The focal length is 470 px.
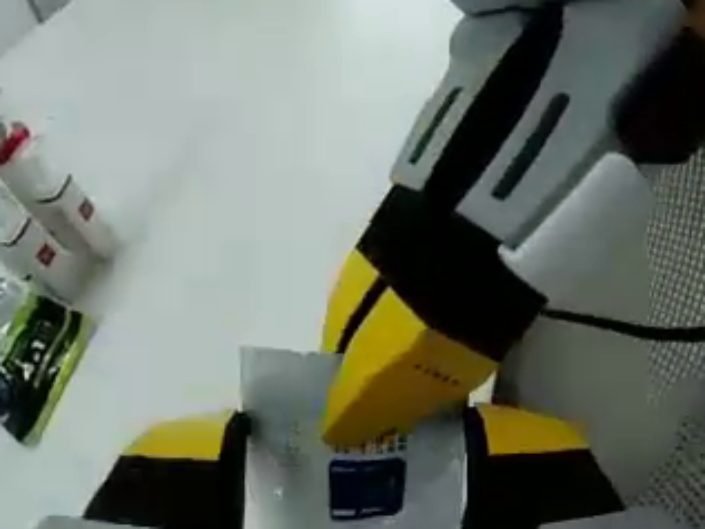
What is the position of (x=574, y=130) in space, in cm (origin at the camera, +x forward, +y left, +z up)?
(7.9, -4.2, 2.4)

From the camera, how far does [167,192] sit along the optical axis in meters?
0.392

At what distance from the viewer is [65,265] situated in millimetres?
317

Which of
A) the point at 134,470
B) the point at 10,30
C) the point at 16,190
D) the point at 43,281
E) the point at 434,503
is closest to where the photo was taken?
the point at 134,470

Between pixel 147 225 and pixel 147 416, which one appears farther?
pixel 147 225

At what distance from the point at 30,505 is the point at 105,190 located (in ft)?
0.990

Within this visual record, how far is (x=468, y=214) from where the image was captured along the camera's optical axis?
0.098m

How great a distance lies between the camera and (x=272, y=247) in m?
0.332

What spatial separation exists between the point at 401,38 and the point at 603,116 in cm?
44.9

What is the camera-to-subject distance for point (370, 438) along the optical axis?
119 millimetres

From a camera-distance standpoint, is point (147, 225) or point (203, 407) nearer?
point (203, 407)

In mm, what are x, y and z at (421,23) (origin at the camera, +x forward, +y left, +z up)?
(479, -80, 271)

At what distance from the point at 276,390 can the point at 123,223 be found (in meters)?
0.324

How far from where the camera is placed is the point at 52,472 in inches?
10.02

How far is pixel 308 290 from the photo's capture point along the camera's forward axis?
0.307 m

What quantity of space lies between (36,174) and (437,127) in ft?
0.974

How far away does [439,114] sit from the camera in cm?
13.0

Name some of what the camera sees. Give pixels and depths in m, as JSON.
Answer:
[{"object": "flat white sachet", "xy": [352, 467], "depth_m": 0.122}, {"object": "white table", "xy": [263, 150], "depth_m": 0.398}, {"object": "green packet", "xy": [25, 352], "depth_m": 0.309}, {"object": "skincare bottles", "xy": [25, 196], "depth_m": 0.281}]
